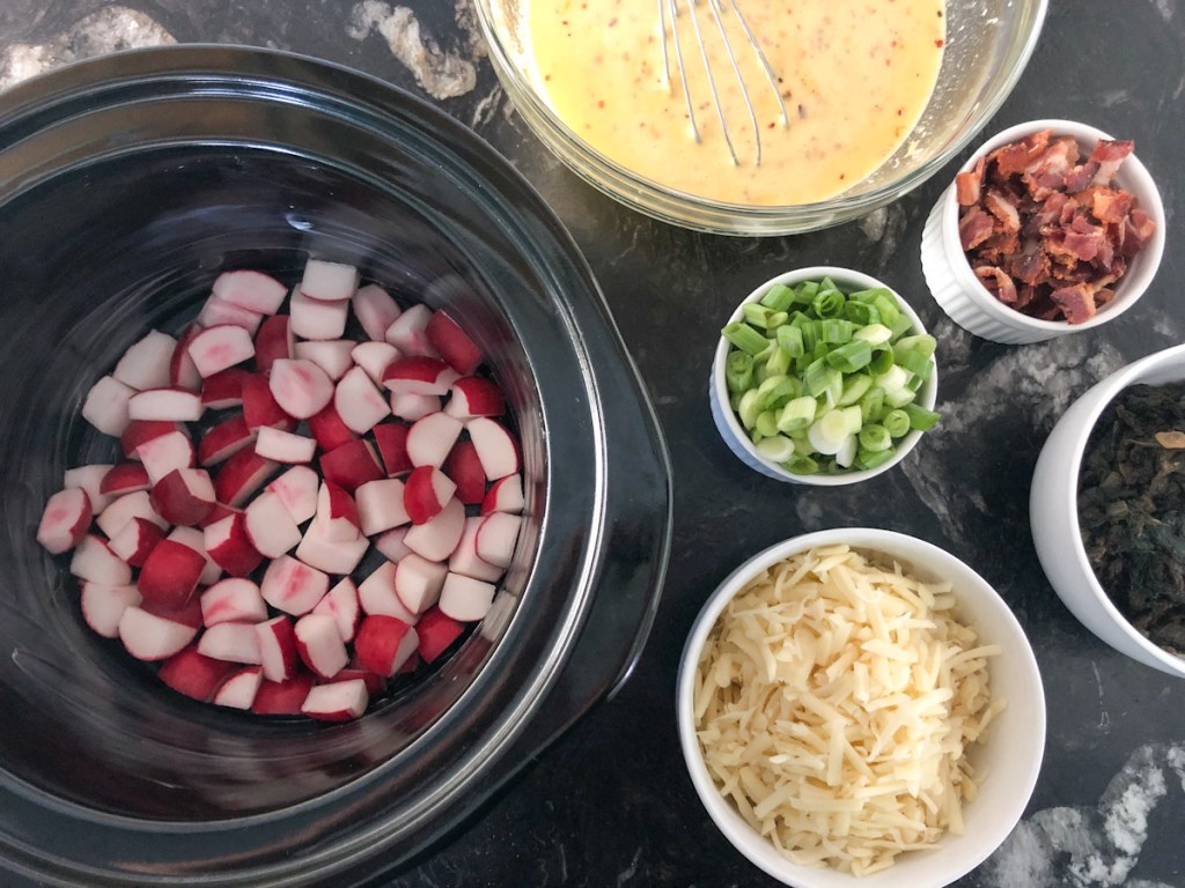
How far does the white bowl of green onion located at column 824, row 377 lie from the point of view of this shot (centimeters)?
Maybe 45.2cm.

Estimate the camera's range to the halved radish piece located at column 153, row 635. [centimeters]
Roughly 46.8cm.

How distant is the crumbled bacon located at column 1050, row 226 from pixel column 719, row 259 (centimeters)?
Approximately 12.9cm.

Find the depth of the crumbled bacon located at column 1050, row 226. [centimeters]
I'd estimate 47.2cm.

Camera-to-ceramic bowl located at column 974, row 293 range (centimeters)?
47.7cm.

